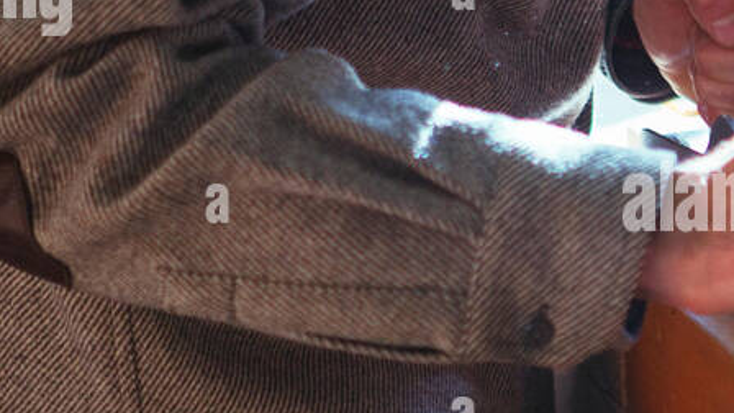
(1) How far away from the viewer does the jacket cuff at x=562, y=249 sit, in centimeters? Answer in a sentence.
Solution: The depth of the jacket cuff at x=562, y=249 is 113.5 centimeters.
(2) Distance of point x=141, y=128 from the lens, in centimeters? Answer in a sentence.
Solution: The camera sees point x=141, y=128 at a depth of 111.3 centimeters.
(3) depth of point x=128, y=127
Use centimeters. Answer in a sentence.
Solution: The distance between the lens and point x=128, y=127 is 111.3 centimeters.
(4) How far away does point x=580, y=245 sit from the point where this was shot, in centimeters? Answer in a sentence.
Solution: Looking through the camera, point x=580, y=245 is about 113.5 centimeters away.
